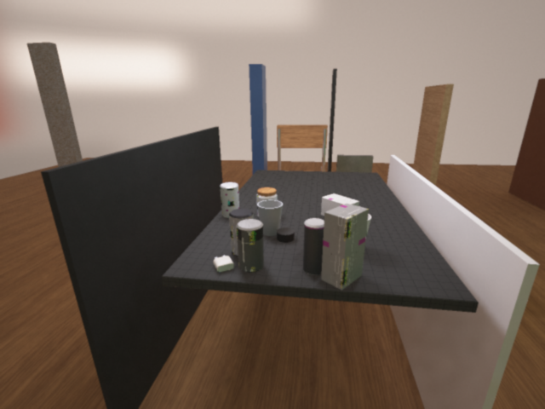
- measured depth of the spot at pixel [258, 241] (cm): 72
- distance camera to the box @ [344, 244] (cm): 64
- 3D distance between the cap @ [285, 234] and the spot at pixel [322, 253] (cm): 20
